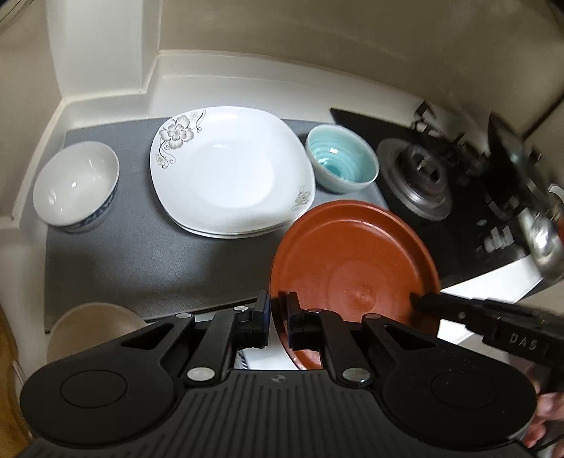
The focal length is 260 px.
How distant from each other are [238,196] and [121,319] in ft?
0.682

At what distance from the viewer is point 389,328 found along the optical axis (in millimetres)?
87

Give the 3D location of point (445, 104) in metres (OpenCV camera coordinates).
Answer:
(0.519, -0.420, 0.638)

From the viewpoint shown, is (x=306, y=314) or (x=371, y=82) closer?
(x=306, y=314)

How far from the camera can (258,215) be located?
32.9 cm

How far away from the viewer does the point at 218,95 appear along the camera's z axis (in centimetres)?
43.5

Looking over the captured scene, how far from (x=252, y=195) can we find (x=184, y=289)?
0.151 metres

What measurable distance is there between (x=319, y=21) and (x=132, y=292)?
0.563m

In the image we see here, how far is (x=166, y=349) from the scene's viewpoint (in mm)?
69

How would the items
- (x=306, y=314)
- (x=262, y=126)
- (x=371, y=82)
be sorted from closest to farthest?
(x=306, y=314), (x=262, y=126), (x=371, y=82)

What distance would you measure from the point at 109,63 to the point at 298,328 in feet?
1.378

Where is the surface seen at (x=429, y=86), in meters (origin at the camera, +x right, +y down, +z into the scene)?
(0.421, -0.429, 0.569)

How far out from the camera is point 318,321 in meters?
0.105

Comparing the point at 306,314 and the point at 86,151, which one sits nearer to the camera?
the point at 306,314

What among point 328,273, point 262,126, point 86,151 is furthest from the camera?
point 262,126

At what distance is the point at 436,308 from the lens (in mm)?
178

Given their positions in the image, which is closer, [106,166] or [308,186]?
[106,166]

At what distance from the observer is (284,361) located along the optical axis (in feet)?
0.875

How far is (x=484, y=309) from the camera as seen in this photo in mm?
146

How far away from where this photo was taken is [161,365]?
0.061m

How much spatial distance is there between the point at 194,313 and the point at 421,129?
70.9 centimetres

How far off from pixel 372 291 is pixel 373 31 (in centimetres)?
55.3

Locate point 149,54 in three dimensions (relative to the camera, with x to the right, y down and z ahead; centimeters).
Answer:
(-21.6, -30.3, 31.9)
